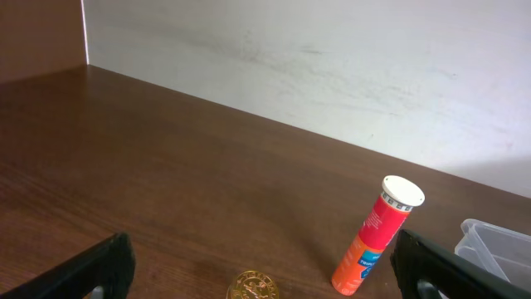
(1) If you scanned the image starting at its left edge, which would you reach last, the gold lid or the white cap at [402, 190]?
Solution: The white cap.
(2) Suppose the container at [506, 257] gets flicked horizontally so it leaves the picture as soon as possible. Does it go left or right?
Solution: Right.
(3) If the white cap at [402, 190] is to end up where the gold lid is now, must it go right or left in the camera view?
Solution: Left.
